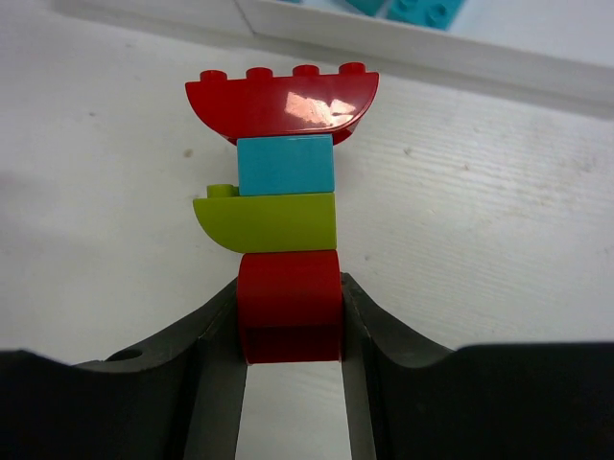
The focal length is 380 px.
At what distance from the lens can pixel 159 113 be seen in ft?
0.755

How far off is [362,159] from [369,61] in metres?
0.054

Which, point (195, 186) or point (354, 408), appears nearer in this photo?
point (354, 408)

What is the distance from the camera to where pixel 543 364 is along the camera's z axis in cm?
3.3

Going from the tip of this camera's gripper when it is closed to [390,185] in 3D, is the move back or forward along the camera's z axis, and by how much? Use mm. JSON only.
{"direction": "forward", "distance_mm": 63}

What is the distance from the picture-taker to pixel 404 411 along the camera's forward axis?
5.3cm

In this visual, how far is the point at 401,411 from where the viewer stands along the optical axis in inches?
2.12

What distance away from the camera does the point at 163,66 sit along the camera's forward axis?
229 mm

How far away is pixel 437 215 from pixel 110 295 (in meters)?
0.205

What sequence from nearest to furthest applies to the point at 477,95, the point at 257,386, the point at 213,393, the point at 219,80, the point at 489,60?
the point at 213,393
the point at 219,80
the point at 489,60
the point at 477,95
the point at 257,386

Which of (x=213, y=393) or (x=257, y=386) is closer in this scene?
(x=213, y=393)

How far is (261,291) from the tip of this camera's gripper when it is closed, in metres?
0.033

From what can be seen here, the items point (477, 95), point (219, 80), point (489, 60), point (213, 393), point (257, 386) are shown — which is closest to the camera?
point (213, 393)

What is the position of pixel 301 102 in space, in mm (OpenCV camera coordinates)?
(-2, -41, 120)

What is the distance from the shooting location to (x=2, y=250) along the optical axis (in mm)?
248

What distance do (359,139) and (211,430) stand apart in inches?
6.72

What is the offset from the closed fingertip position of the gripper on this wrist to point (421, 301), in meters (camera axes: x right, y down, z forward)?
(0.068, 0.019, 0.062)

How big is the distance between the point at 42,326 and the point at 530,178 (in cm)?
31.0

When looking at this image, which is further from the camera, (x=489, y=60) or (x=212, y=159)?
(x=212, y=159)

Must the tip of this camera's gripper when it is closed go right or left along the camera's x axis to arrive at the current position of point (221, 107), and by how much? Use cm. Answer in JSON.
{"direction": "left", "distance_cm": 2.3}

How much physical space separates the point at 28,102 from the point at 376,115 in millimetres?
222

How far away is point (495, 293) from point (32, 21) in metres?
0.328

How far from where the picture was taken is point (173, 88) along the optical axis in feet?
0.750

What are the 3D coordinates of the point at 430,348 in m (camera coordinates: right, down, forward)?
(0.024, 0.023, 0.075)

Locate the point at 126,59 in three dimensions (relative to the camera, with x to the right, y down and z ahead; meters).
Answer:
(-0.113, -0.107, 0.232)

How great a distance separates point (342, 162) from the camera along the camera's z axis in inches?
8.49

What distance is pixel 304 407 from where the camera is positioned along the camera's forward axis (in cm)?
22.2
